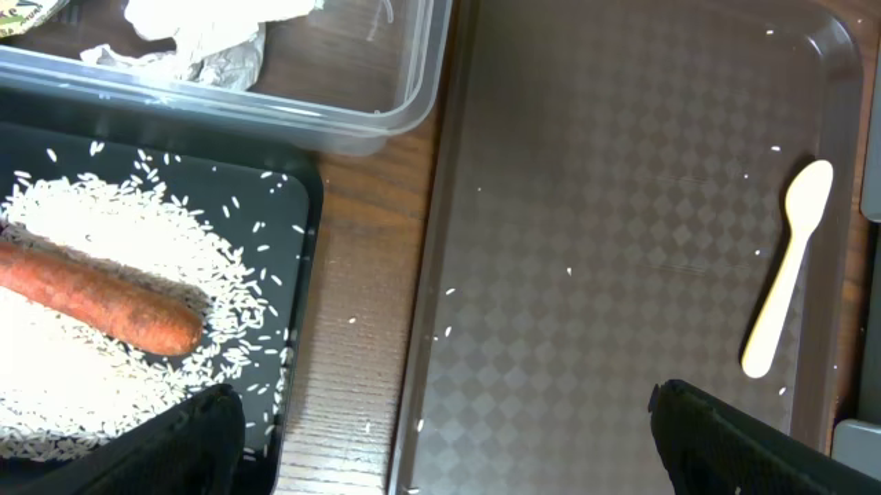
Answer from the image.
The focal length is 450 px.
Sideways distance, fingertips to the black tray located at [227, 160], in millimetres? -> 119 millimetres left.
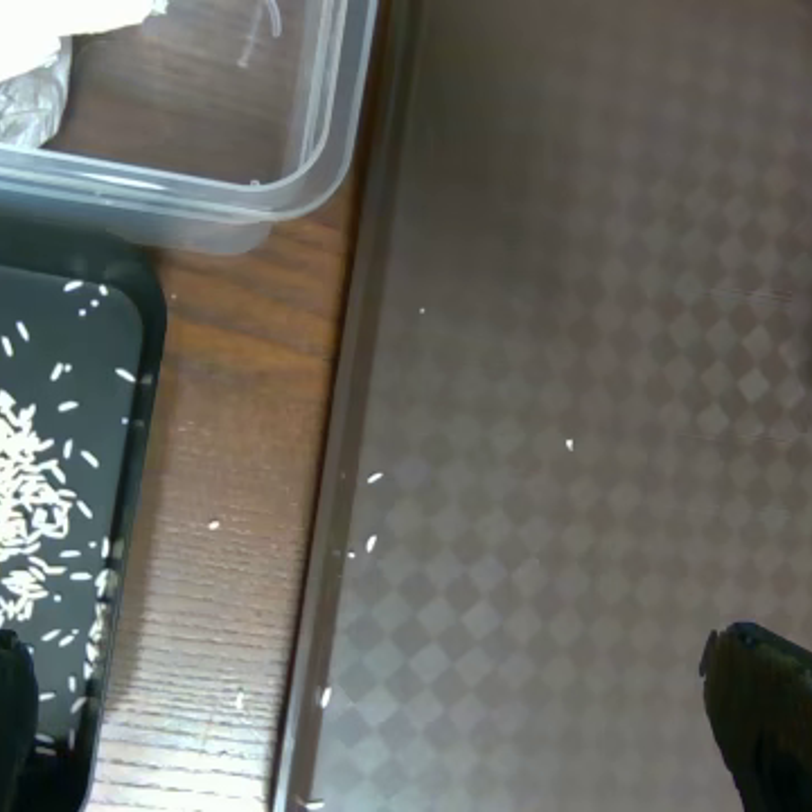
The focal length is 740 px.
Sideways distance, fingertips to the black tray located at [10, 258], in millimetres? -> 118 millimetres left.
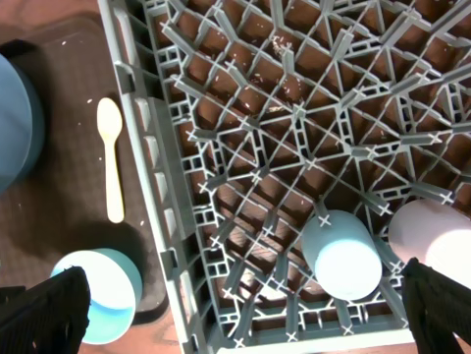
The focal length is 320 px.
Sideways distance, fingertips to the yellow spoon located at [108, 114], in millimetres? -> 170 millimetres left.
